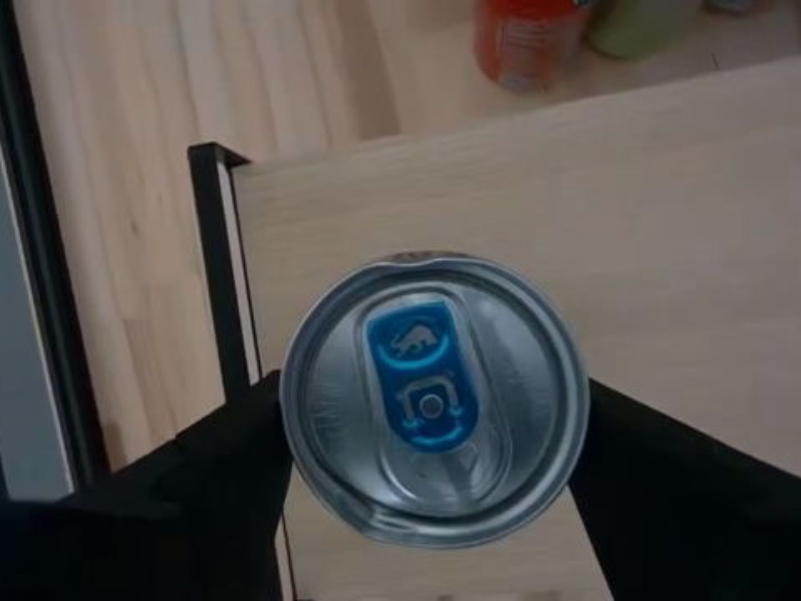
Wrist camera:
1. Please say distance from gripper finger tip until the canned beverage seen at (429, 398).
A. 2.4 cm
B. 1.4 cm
A. 2.4 cm
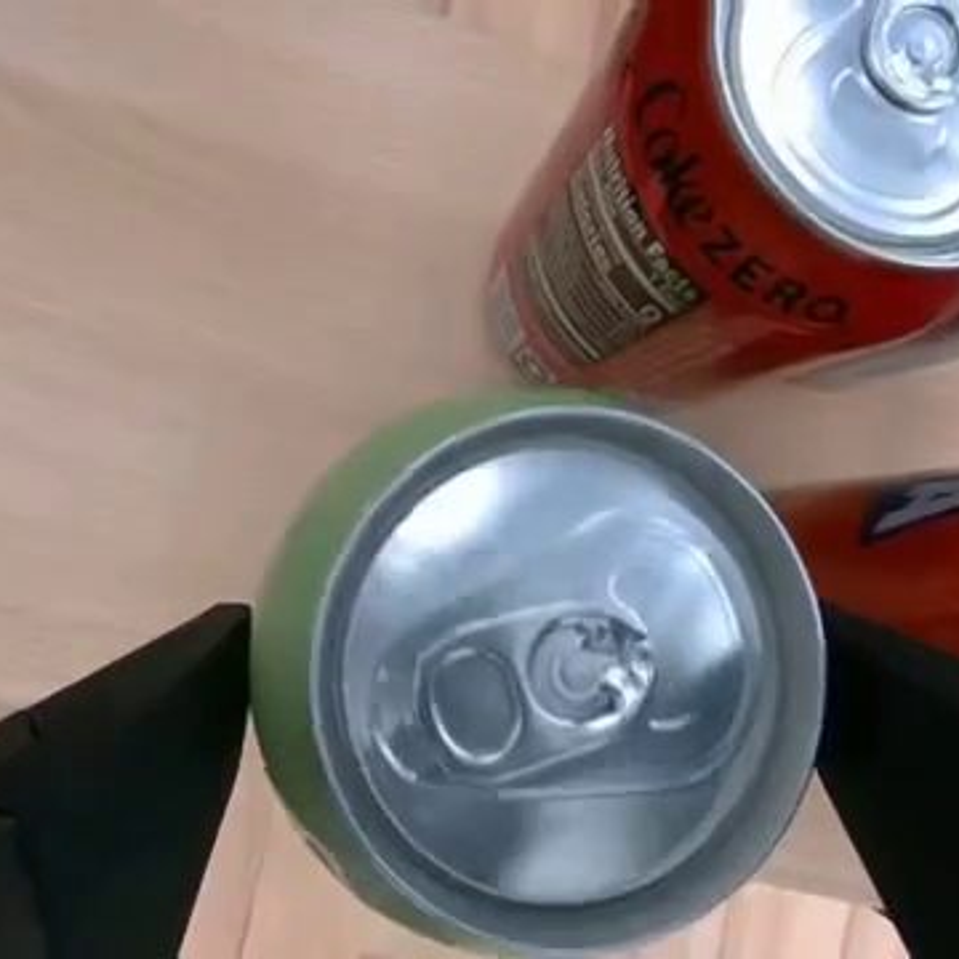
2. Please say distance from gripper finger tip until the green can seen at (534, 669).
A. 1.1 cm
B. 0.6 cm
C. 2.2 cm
C. 2.2 cm
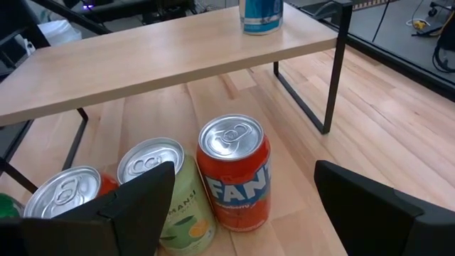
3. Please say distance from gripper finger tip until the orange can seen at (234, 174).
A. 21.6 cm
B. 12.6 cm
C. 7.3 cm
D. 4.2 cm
C. 7.3 cm
